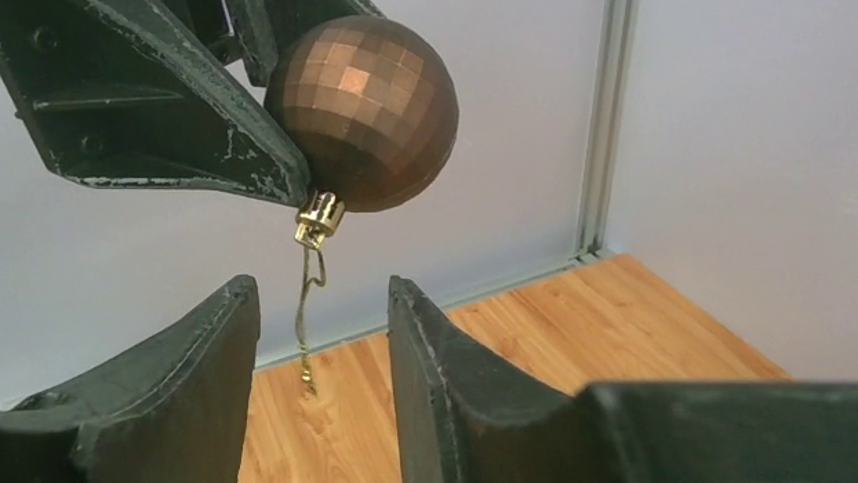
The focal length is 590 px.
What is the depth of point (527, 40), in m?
0.775
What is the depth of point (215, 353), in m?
0.100
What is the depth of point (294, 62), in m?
0.135
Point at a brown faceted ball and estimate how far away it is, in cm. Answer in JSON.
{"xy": [360, 93], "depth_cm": 12.7}
